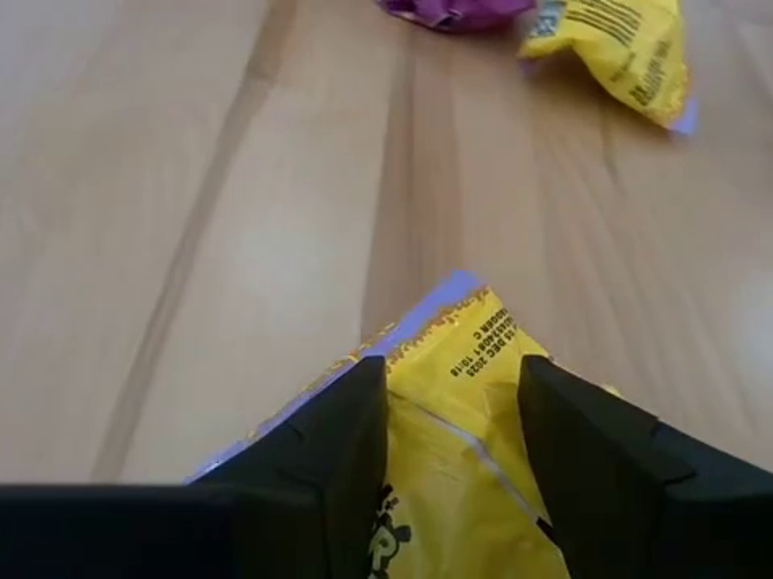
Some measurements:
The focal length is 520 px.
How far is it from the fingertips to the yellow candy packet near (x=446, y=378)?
0.8 cm

